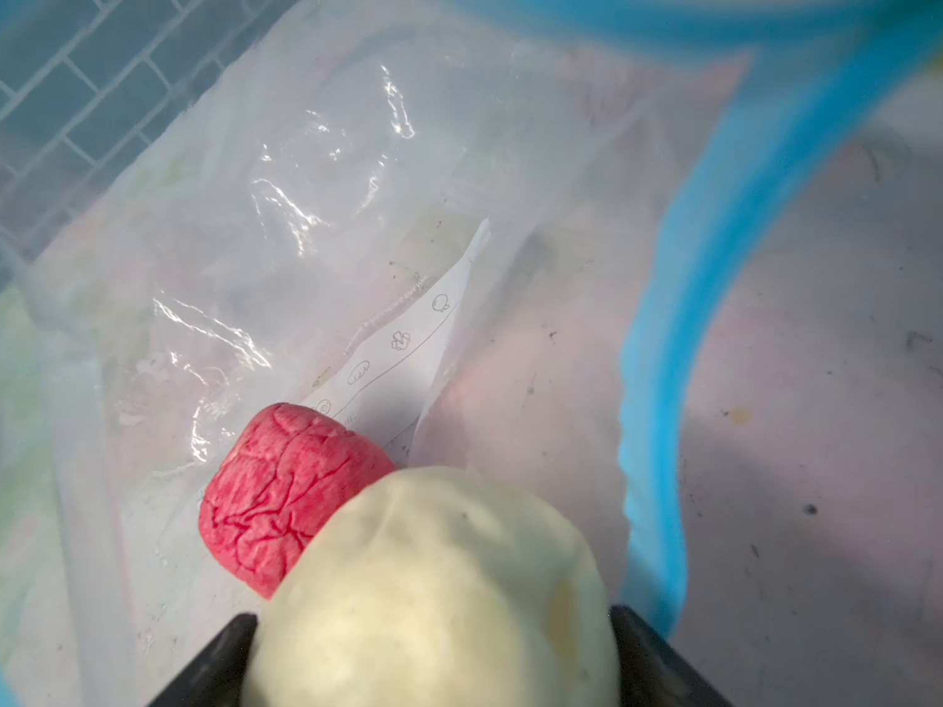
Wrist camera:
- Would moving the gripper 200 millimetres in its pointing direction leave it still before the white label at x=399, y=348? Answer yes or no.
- No.
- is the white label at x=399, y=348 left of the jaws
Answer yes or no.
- Yes.
